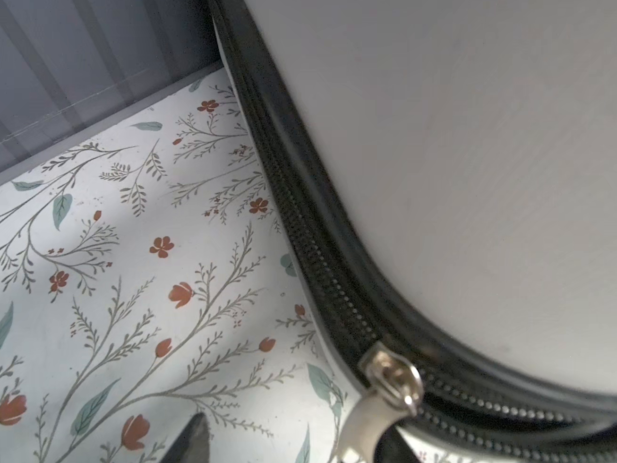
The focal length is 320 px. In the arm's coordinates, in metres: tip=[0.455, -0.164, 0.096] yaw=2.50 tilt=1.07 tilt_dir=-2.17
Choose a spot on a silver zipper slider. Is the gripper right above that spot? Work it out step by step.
Silver zipper slider: at (391, 401)
Where the gripper would land: (298, 451)
Gap right in the image ≈ 0.027 m
Gap up in the image ≈ 0.003 m
Image right, in the arm's axes = (cos(yaw), sin(yaw)) = (cos(2.50), sin(2.50)) = (-0.801, 0.598)
Image up, in the arm's axes = (-sin(yaw), cos(yaw)) = (-0.598, -0.801)
Move = gap right × image right + gap up × image up = 0.027 × (-0.801, 0.598) + 0.003 × (-0.598, -0.801) = (-0.023, 0.014) m
Target = tip + move = (0.455, -0.164) + (-0.023, 0.014) = (0.432, -0.150) m
Length of the move = √((-0.023)² + 0.014²) = 0.027 m
Lined up (within 0.02 m)? 0.027 ≥ 0.02, so no
